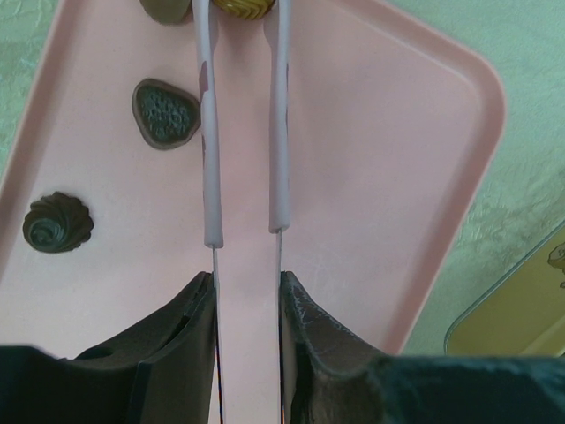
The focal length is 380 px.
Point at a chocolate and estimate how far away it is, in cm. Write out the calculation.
Pixel: (58, 224)
Edge pixels: (45, 196), (67, 250)
Apparent size = √((67 − 45)² + (250 − 196)²) = 58 px
Physical size ≈ 2.7 cm
Depth = focal length × physical size / apparent size = 380 × 2.7 / 58 = 17.7 cm
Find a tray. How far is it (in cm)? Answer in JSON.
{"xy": [396, 99], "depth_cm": 20.0}
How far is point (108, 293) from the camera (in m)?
0.19
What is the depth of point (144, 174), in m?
0.19
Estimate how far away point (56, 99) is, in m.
0.17
